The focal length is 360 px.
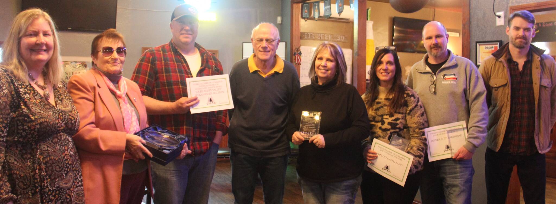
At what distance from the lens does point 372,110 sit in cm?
221

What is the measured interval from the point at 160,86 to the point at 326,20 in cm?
487

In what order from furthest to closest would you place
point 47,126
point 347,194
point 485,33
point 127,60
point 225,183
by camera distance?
point 127,60
point 225,183
point 485,33
point 347,194
point 47,126

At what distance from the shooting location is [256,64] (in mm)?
2287

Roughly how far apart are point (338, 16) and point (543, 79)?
432cm

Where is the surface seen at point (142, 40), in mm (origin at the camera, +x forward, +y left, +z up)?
(6129, 2297, 1041)

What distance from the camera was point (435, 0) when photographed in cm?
712

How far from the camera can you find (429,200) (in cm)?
233

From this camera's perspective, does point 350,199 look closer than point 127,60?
Yes

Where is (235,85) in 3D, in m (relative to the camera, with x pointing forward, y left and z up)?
(2.29, 0.27, 0.11)

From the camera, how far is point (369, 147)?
218cm

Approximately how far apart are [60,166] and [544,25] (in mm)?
5691

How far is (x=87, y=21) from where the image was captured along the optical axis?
5.71m

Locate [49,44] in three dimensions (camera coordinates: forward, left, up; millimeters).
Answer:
(1544, 976, 246)

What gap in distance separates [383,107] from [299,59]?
3856mm

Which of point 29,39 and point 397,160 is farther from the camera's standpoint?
point 397,160

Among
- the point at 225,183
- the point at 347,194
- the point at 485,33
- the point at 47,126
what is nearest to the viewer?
the point at 47,126

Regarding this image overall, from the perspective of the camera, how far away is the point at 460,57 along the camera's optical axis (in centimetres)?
236

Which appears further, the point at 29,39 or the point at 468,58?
the point at 468,58

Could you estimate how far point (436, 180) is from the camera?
232cm

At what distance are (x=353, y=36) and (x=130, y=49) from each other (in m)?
4.01

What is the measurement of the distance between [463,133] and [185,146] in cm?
166

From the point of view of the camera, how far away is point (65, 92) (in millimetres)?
1629
